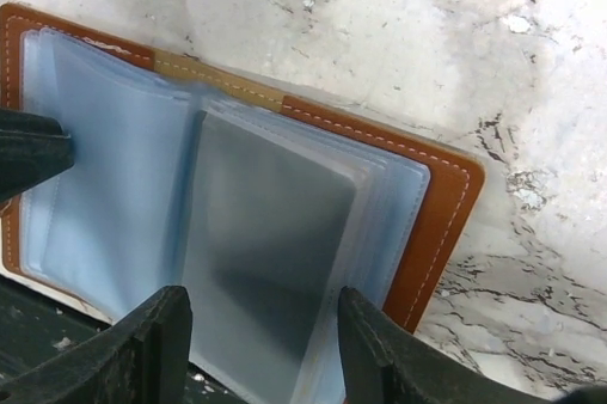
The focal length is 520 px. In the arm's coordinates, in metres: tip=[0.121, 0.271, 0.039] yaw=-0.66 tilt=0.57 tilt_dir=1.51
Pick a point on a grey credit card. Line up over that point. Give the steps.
Grey credit card: pixel (273, 231)
Going straight down, the gripper lands at: (279, 276)
Offset right in the image ≈ -0.002 m
Offset up in the image ≈ 0.015 m
Image right, in the arm's axes = (cos(yaw), sin(yaw)) = (cos(-0.66), sin(-0.66)) = (0.790, -0.613)
Image up, in the arm's axes = (-sin(yaw), cos(yaw)) = (0.613, 0.790)
Move = offset right * image right + offset up * image up = -0.002 * (0.790, -0.613) + 0.015 * (0.613, 0.790) = (0.008, 0.013) m
New position = tip + move = (0.121, 0.271) + (0.008, 0.013) = (0.129, 0.284) m
Distance to move = sqrt(0.008^2 + 0.013^2) = 0.015 m
Lined up to begin with (within 0.02 m)? 0.015 < 0.02, so yes
